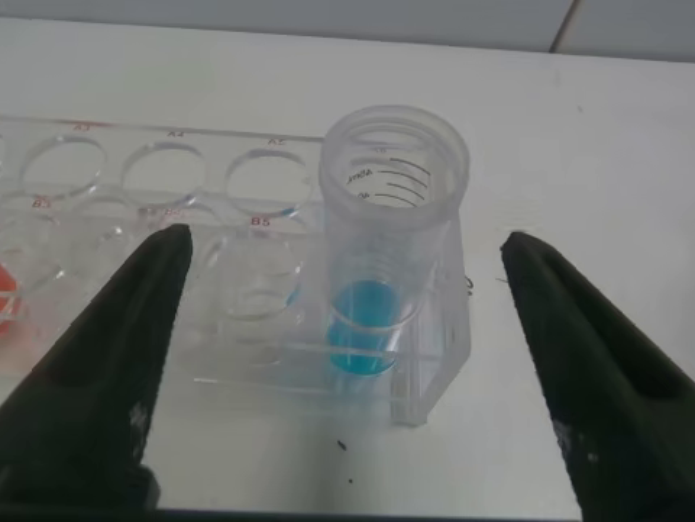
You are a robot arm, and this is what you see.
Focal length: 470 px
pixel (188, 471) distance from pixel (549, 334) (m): 0.139
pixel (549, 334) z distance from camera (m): 0.104
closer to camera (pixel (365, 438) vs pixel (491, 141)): pixel (365, 438)
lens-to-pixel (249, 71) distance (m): 0.306
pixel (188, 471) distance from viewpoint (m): 0.172
